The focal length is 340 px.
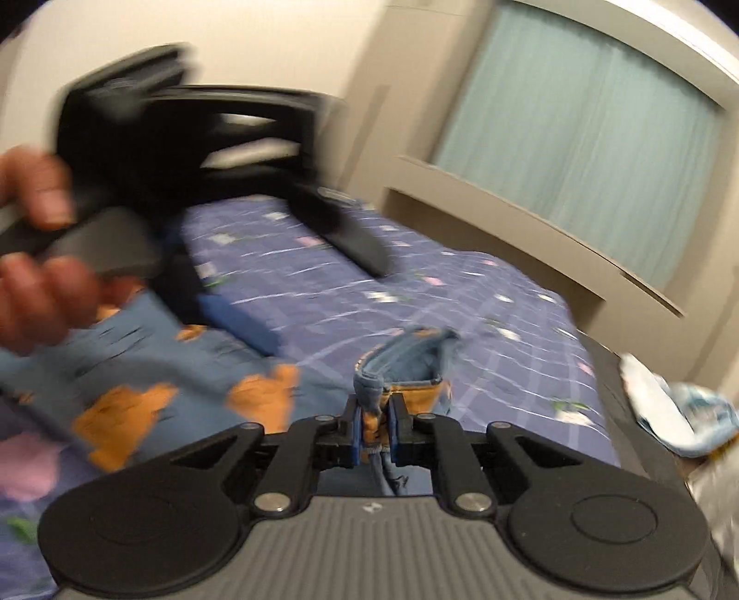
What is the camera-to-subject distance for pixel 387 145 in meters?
1.77

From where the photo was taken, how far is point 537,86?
1.68 meters

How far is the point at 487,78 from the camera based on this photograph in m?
1.80

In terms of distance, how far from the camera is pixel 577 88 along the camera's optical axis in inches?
61.41

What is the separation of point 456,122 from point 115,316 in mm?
2326

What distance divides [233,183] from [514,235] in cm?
172.3

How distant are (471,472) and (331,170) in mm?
2134

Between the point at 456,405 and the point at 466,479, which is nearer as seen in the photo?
the point at 466,479

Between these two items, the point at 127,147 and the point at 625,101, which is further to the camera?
the point at 625,101

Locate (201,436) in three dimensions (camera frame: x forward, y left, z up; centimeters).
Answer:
(17.7, 10.3, -6.9)

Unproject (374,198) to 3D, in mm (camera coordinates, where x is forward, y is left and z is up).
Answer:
(1885, 1, 705)

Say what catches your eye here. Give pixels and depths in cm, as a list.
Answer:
- pants (138, 369): 19.7 cm

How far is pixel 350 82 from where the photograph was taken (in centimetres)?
176.3

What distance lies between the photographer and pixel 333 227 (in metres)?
0.12

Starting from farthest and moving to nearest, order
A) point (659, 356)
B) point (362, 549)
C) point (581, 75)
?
point (581, 75), point (659, 356), point (362, 549)

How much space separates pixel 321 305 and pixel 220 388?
0.23 metres

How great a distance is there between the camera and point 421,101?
162.6cm

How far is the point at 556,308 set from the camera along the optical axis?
0.94 metres
